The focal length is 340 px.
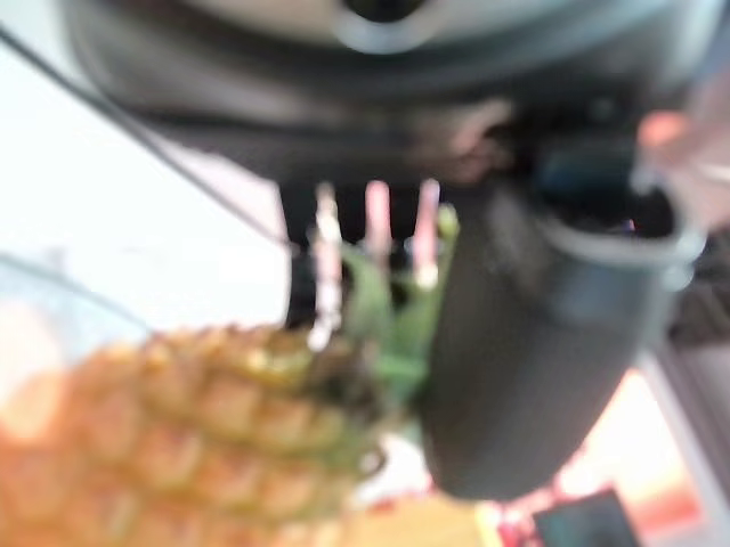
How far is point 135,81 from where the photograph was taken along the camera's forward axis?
47 mm

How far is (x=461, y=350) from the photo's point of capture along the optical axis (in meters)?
0.064

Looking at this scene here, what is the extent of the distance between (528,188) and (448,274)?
22 mm

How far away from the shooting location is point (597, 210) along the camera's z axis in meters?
0.054

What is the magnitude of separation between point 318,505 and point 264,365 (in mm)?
35

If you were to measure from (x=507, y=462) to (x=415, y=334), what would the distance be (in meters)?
0.038

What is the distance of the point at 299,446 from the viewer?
0.263 ft

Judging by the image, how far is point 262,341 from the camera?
0.092 metres

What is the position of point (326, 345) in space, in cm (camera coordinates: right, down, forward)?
(-1.5, 1.6, 9.6)

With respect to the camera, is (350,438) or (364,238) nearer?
(350,438)

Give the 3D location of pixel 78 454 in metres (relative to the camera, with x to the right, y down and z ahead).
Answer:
(-0.058, 0.032, 0.066)

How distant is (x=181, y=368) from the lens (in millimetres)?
80

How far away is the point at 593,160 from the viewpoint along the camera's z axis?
4.9cm

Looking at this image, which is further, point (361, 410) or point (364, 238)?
point (364, 238)

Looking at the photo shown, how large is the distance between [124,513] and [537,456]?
0.077m

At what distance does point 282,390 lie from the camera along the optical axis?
8.5 cm

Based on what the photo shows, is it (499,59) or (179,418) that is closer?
(499,59)

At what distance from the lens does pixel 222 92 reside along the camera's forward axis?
0.153 ft

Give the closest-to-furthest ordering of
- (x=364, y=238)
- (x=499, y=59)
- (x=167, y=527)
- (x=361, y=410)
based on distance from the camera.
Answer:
1. (x=499, y=59)
2. (x=167, y=527)
3. (x=361, y=410)
4. (x=364, y=238)

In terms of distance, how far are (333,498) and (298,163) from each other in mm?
75

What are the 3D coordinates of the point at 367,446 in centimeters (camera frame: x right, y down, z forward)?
(-0.3, 4.0, 8.7)

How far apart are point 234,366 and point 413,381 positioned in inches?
1.75

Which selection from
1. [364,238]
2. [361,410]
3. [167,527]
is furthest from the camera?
[364,238]
